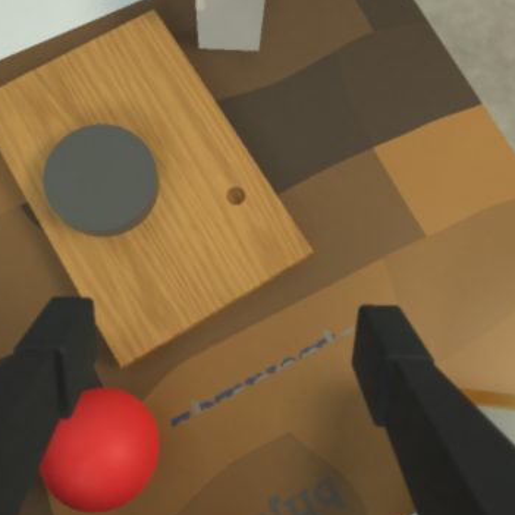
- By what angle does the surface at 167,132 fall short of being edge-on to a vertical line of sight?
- 90°
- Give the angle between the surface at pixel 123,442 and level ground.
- 36°
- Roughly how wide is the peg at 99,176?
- 4.6 cm
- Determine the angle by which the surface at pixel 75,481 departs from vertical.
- 66°
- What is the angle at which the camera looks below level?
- 78°
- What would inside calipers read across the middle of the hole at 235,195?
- 0.8 cm
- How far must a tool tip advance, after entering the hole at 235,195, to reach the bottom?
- 0.4 cm
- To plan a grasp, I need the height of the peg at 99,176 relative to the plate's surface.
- 1.1 cm
